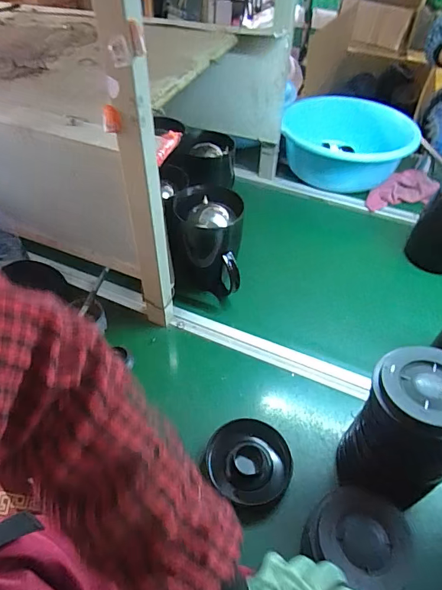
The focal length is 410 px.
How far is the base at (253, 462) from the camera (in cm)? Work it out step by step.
Edge pixels: (202, 461), (293, 462)
Actual size ≈ 13.2 cm
Size in the image = sqrt((293 - 202)^2 + (462 - 461)^2) = 91 px
Depth = focal length * actual size / size in the image = 410 * 13.2 / 91 = 59.5 cm
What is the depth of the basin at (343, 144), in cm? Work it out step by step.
Edge pixels: (282, 136), (421, 136)
Actual size ≈ 40.2 cm
Size in the image = 421 - 282 = 139 px
Depth = focal length * actual size / size in the image = 410 * 40.2 / 139 = 118.6 cm
